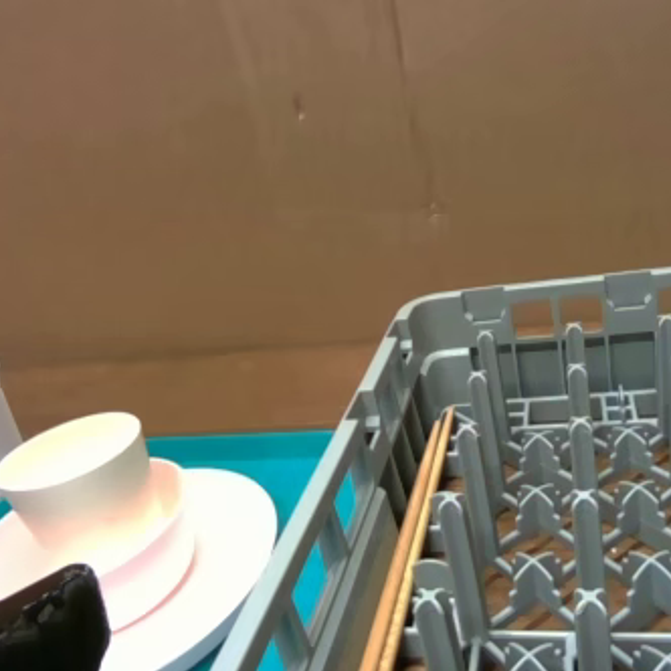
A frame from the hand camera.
With the gripper not moving, is it right or left that the pink plate at pixel [174, 635] must go in the image to align with it?
=> right
Is the Euclidean distance from the gripper fingertips to the thin wooden stick at pixel [435, 471] greater than 200 mm?
=> Yes
In the image, going from the thin wooden stick at pixel [435, 471] to the pink plate at pixel [174, 635], is the direction up or down?
=> down
